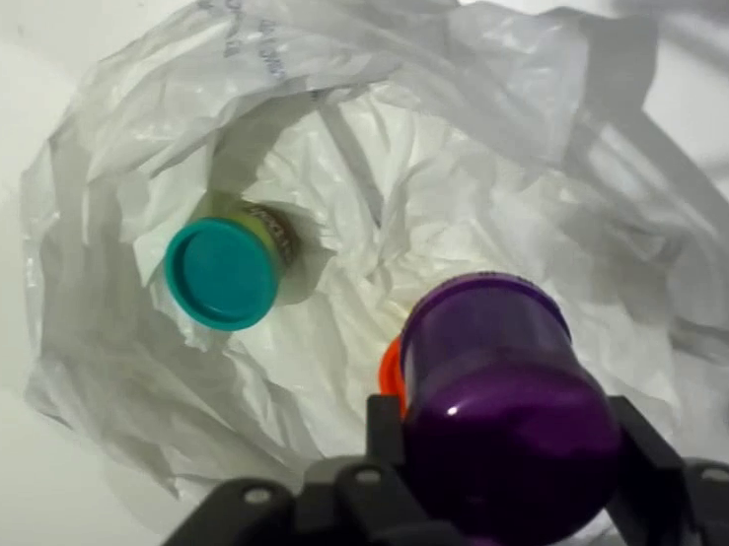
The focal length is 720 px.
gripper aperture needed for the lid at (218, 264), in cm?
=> 5.0 centimeters
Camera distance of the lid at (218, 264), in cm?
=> 31.3 centimeters
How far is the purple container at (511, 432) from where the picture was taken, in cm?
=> 13.3 centimeters
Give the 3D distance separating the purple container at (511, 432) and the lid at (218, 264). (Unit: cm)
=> 20.7 centimeters
